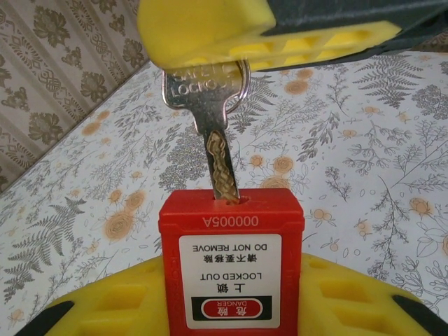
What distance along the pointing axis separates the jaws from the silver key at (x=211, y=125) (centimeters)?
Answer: 0.7 centimeters
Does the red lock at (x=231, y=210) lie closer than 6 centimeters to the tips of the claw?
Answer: yes
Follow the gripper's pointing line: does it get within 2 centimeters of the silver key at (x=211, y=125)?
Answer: no
